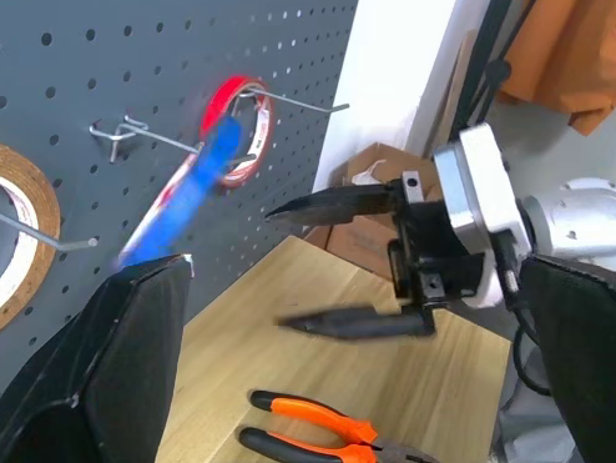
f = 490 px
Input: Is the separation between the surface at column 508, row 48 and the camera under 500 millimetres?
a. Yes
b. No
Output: b.
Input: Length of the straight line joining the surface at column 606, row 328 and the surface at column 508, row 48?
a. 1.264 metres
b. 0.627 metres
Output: a.
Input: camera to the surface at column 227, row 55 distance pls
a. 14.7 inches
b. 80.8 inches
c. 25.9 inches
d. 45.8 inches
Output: a.
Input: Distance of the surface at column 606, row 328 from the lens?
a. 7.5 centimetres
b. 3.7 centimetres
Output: a.
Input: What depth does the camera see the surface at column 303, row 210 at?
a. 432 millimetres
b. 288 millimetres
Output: b.
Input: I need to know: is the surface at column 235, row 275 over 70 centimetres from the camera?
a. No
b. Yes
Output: a.
